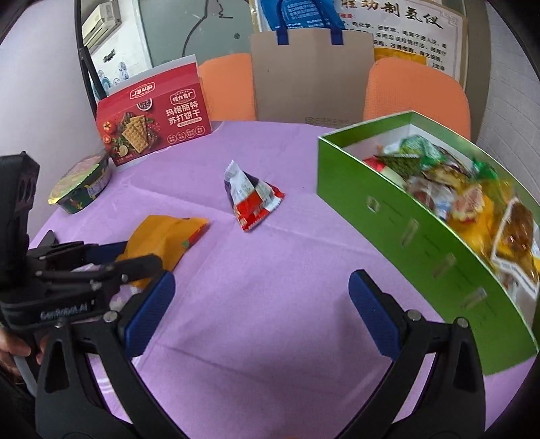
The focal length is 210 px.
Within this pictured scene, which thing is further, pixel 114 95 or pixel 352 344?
pixel 114 95

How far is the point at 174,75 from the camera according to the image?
0.991 feet

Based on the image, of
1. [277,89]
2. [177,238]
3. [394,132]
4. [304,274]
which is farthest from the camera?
[277,89]

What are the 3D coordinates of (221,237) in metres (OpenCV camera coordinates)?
(-0.038, 0.024, 0.194)

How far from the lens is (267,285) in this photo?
0.155 metres

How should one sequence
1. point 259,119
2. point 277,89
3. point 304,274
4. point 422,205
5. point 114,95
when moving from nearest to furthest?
point 422,205 → point 304,274 → point 114,95 → point 277,89 → point 259,119

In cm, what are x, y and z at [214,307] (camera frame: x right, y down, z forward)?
(-3.6, 7.4, 14.6)

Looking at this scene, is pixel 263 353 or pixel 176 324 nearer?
pixel 263 353

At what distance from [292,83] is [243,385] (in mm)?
743

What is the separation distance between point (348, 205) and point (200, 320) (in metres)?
0.158

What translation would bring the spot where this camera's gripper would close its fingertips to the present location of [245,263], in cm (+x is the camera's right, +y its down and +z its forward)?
(-1.4, 0.6, 4.3)

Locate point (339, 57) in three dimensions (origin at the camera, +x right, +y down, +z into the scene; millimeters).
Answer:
(243, -480, 479)

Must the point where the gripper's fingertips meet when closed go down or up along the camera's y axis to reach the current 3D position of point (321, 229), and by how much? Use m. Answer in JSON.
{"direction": "up", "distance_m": 0.021}

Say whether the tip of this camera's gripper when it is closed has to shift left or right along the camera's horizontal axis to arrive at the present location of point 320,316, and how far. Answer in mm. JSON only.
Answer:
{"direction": "right", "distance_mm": 42}

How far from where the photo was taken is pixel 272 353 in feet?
0.383

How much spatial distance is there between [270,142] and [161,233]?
221mm

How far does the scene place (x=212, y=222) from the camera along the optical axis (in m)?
0.210

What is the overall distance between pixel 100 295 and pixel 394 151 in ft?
0.802

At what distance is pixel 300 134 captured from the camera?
0.327 metres

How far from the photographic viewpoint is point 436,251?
9.8 cm

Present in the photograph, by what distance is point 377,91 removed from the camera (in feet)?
1.388

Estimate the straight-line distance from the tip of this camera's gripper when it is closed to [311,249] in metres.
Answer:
0.061

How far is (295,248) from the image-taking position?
0.576 ft

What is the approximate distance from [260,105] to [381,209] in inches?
26.98

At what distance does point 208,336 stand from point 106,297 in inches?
3.04

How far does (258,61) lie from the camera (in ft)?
1.898

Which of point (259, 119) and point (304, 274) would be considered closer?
point (304, 274)
